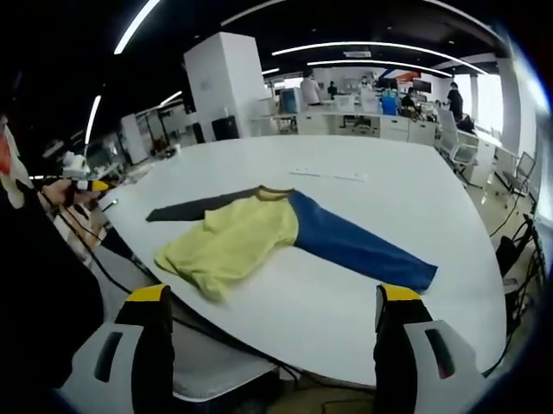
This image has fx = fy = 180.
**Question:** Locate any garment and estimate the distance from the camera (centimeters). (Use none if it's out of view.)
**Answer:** column 251, row 233, 44.4 cm

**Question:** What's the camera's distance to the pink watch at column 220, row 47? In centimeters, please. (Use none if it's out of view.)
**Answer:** none

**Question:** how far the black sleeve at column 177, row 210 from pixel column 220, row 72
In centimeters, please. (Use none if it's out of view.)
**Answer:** 292.7

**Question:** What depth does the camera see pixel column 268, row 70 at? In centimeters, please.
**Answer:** 497.9

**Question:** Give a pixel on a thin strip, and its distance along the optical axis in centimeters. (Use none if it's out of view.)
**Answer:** column 328, row 175, 63.4 cm

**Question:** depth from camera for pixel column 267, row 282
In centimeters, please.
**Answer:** 32.6

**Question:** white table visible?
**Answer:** Yes.

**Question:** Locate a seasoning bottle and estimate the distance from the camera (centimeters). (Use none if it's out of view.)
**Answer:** none

